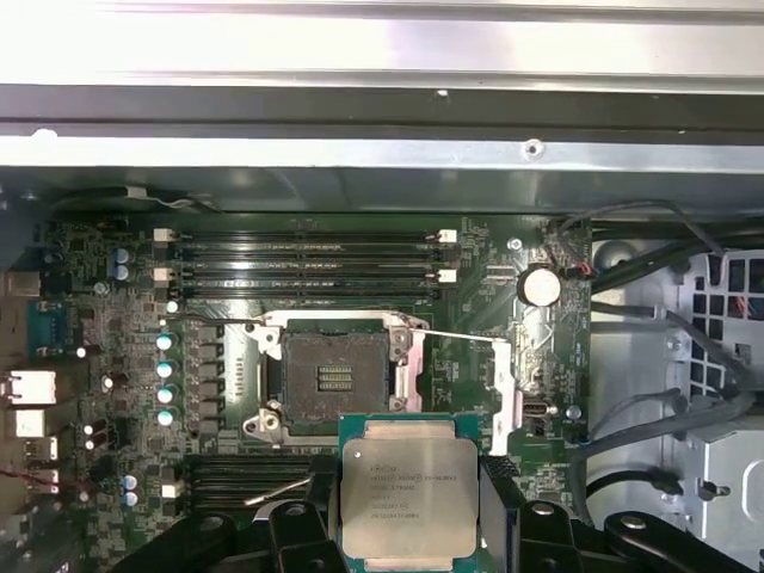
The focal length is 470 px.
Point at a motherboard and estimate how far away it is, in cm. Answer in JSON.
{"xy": [133, 359], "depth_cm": 26.3}
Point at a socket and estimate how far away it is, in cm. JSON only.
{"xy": [336, 380], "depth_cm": 26.2}
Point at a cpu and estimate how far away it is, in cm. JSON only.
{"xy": [408, 503], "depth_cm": 14.4}
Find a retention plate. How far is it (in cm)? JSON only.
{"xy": [504, 395], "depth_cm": 21.8}
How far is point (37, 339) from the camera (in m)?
0.252
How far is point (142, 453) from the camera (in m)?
0.265
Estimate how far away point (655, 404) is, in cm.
28.4
